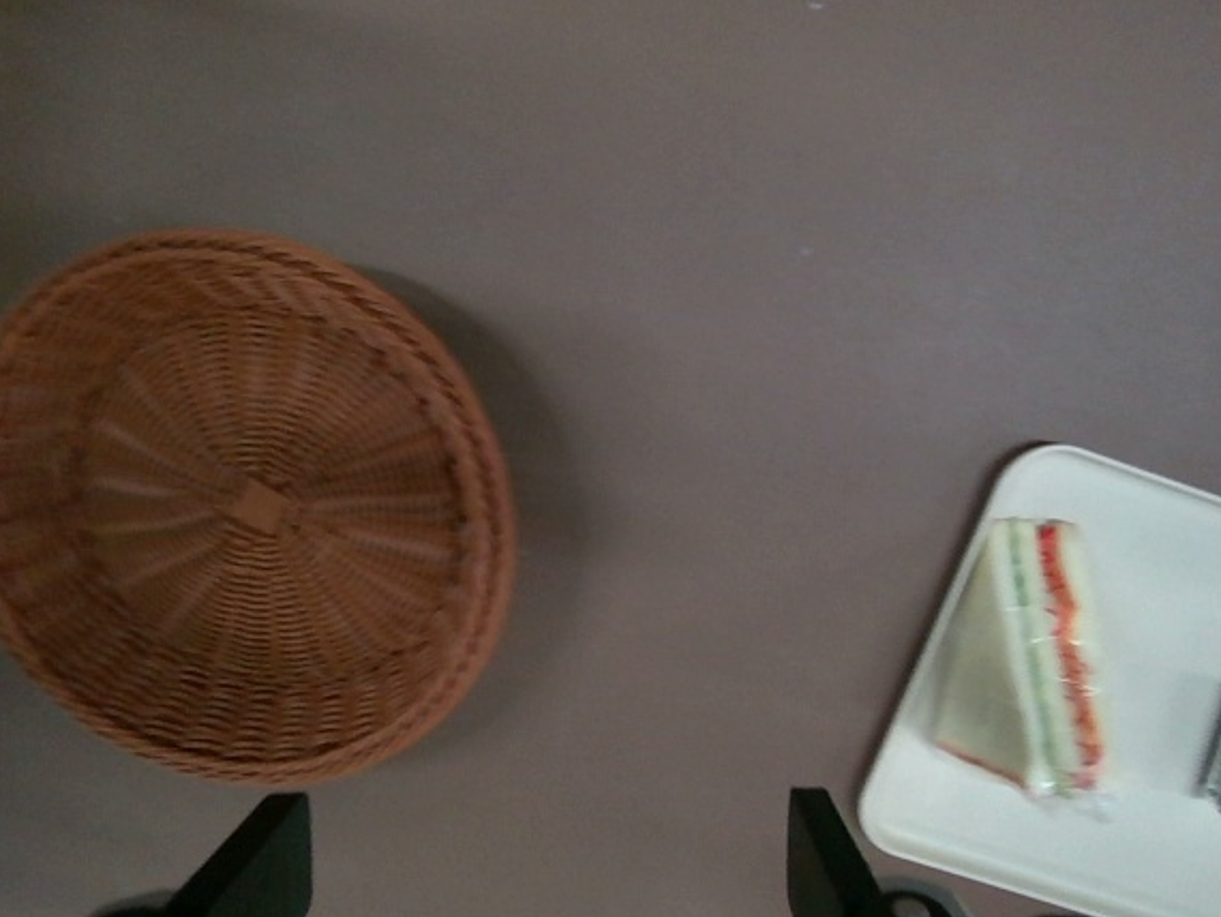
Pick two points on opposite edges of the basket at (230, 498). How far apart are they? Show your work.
Actual size ≈ 28.5 cm
Opposite edges: (245, 236), (245, 780)
Size in pixels = 780 − 236 = 544 px
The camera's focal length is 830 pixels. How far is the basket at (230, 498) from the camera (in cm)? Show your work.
Distance from the camera = focal length × actual size ÷ size in pixels = 830 × 28.5 ÷ 544 = 43.5 cm
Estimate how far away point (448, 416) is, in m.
0.401
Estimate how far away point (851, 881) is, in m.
0.113
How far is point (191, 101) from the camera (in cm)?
43.2
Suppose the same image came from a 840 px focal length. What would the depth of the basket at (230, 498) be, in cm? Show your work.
Distance from the camera = focal length × actual size ÷ size in pixels = 840 × 28.5 ÷ 544 = 44.0 cm
